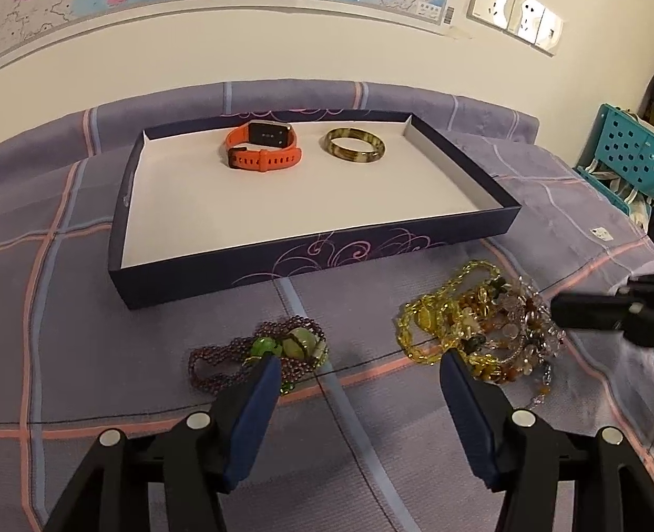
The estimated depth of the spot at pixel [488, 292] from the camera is 184 millimeters.
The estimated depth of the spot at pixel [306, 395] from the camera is 142 millimeters.
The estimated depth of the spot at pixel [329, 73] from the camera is 364 millimeters.
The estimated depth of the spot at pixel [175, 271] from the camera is 154 millimeters.
